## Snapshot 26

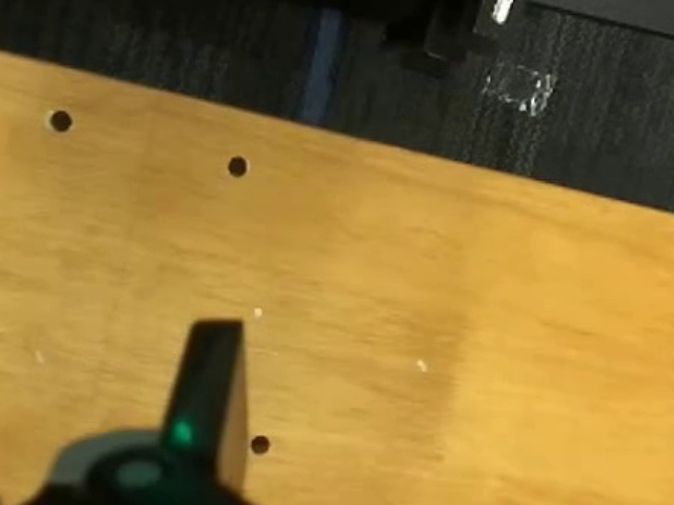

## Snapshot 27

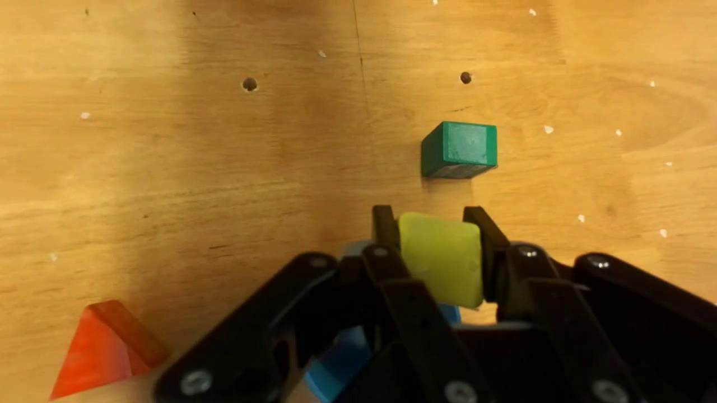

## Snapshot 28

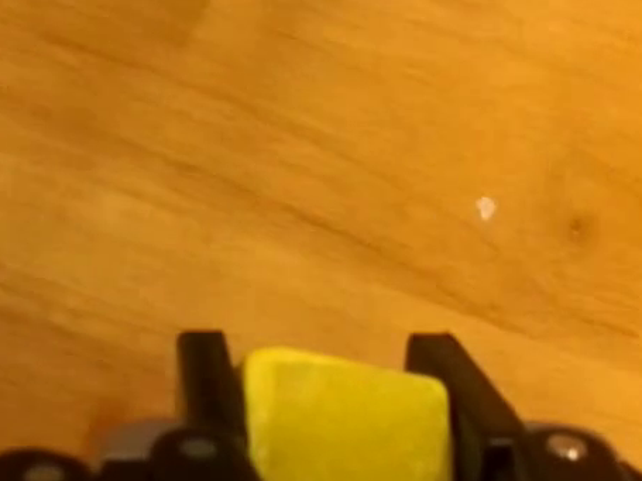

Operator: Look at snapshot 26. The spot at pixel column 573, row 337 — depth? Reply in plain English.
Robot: Roughly 0.544 m from the viewpoint.
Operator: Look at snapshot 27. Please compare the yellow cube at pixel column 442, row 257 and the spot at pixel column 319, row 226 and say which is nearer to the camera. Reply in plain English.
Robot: That would be the yellow cube at pixel column 442, row 257.
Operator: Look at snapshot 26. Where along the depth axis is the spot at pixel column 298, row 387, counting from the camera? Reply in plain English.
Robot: 0.529 m, roughly.
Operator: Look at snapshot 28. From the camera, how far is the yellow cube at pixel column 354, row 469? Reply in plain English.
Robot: About 0.146 m from the camera.
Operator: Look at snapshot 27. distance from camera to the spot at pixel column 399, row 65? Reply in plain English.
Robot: Depth: 0.312 m.
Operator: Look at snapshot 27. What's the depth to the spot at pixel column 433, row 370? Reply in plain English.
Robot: Looks like 0.072 m.
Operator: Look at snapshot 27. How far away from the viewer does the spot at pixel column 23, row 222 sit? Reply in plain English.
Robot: Depth: 0.253 m.
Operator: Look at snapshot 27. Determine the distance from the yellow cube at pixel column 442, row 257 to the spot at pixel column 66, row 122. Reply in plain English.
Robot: I'd say 0.262 m.
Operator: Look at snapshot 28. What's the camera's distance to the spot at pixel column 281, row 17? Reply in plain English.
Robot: Roughly 0.282 m from the viewpoint.
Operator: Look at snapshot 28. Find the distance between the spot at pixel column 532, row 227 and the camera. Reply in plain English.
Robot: That's 0.290 m.
